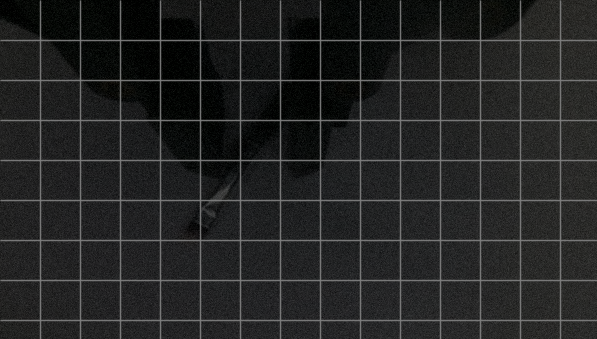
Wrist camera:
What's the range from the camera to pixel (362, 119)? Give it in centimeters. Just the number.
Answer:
11.3
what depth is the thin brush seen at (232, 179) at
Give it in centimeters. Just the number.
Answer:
10.7
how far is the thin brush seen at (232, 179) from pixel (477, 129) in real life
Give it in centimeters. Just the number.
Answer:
7.8
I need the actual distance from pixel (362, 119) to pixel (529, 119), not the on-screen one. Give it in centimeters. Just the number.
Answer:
5.4
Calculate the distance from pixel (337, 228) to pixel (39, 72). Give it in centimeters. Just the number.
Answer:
10.3
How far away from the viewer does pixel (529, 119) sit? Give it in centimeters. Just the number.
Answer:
11.7
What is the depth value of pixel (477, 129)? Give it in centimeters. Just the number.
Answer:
11.5
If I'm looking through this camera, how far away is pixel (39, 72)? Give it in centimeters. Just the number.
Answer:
10.9
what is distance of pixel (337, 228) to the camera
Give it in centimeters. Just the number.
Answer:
10.7
